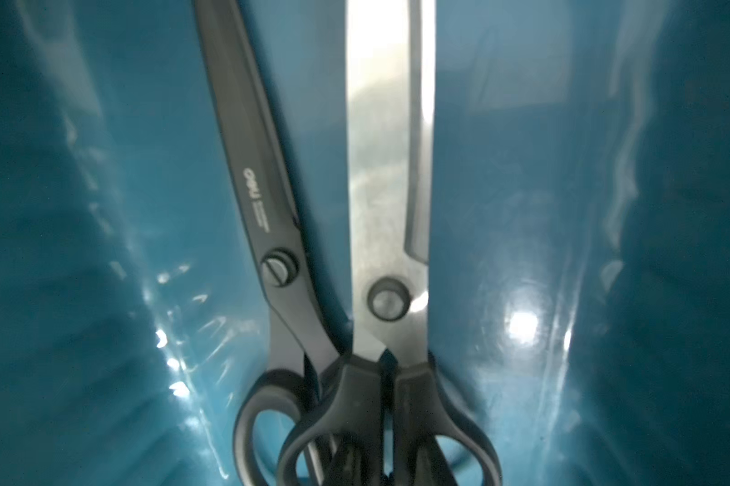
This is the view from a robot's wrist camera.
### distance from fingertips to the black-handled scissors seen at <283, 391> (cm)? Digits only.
3.6

